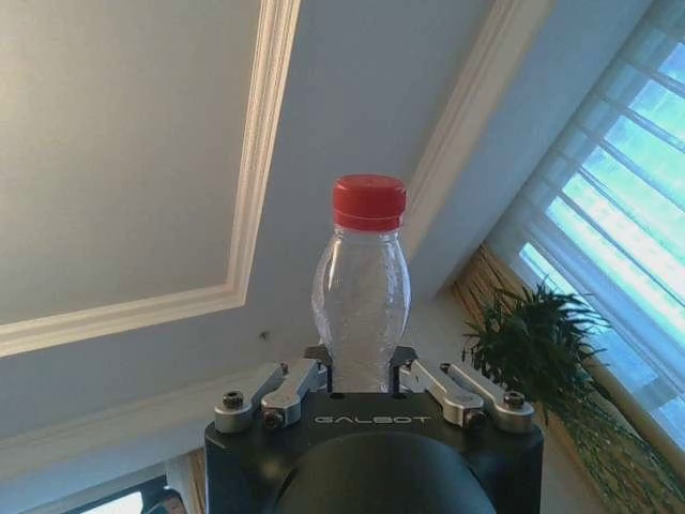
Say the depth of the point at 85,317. ~2138 mm.
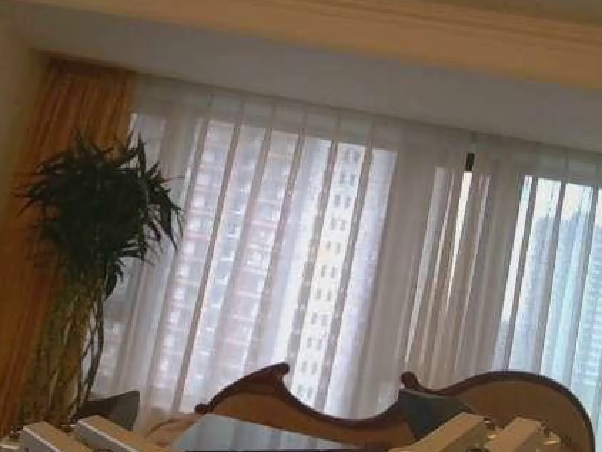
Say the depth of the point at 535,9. ~2350 mm.
